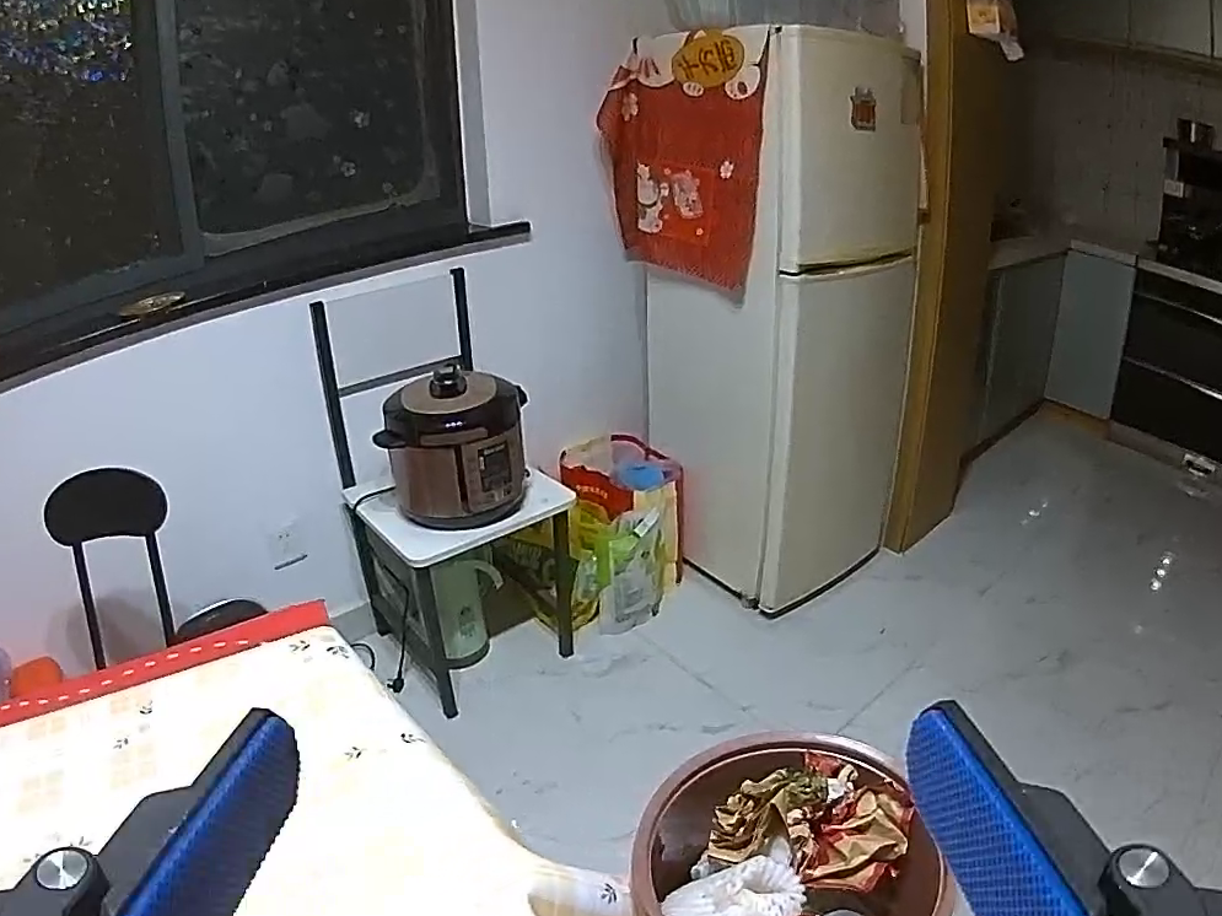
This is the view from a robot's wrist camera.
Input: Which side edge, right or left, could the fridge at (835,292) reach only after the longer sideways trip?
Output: left
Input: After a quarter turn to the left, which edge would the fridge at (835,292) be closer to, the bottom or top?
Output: top
